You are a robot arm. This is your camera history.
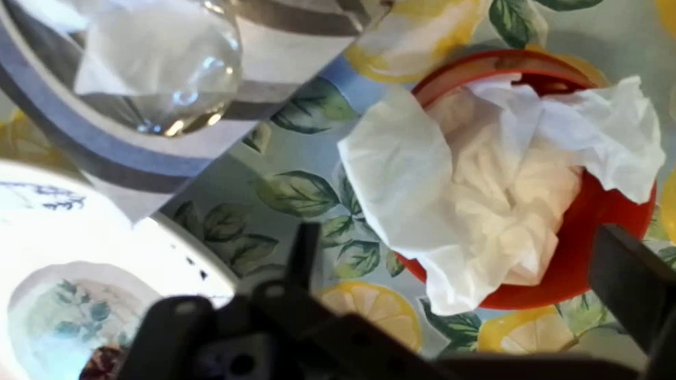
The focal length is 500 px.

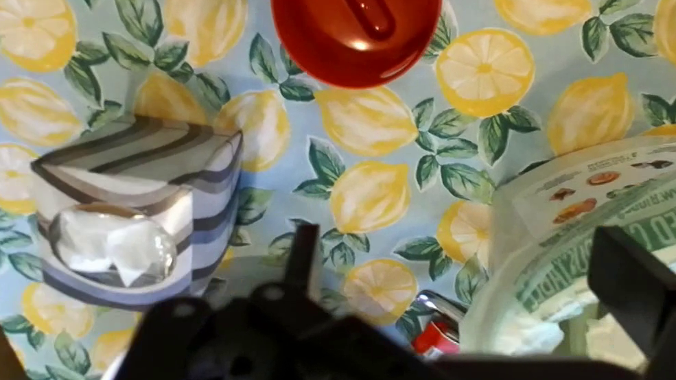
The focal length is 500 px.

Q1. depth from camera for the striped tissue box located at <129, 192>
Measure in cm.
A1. 34.1 cm

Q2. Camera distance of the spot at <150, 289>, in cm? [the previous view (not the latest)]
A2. 35.7 cm

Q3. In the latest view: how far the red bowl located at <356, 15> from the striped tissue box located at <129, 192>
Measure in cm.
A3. 21.4 cm

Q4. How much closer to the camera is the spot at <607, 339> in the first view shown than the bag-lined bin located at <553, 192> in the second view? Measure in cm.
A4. 5.8 cm

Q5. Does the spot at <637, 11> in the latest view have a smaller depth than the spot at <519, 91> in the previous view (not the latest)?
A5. no

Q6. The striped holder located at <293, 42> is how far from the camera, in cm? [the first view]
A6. 15.4 cm

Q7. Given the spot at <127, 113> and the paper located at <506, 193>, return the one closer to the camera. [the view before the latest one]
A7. the spot at <127, 113>

